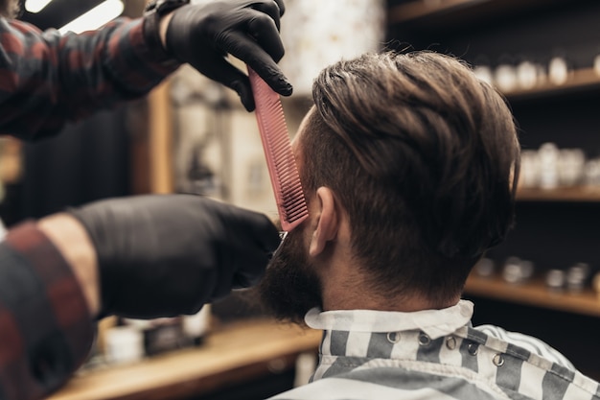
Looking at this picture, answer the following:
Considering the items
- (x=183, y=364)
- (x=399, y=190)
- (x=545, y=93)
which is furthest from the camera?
(x=545, y=93)

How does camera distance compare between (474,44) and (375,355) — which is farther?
(474,44)

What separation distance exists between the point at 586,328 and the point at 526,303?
352mm

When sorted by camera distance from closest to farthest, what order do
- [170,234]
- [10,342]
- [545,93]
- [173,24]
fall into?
[10,342] → [170,234] → [173,24] → [545,93]

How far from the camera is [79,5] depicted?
127cm

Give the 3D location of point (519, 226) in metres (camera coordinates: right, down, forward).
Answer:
(1.43, 0.17, 3.53)

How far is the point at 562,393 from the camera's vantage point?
100cm

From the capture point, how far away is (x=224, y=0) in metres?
1.17

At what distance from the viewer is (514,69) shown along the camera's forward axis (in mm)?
3285

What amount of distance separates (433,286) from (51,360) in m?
0.68

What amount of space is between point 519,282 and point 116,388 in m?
2.31

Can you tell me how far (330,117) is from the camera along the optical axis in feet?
3.41

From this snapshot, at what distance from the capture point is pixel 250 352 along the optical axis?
2789 mm

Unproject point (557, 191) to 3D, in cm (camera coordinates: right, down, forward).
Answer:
(142, -5, 300)

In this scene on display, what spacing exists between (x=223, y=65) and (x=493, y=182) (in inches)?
25.0

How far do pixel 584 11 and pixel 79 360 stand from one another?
3.38 m

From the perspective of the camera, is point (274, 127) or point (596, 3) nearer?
point (274, 127)

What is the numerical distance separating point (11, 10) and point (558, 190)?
276 cm

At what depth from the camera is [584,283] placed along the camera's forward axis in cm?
305

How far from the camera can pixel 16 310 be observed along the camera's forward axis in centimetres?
56

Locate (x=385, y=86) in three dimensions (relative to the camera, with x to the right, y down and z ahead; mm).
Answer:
(153, -201, 966)

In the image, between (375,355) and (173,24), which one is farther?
(173,24)

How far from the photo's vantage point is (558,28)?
10.6 feet
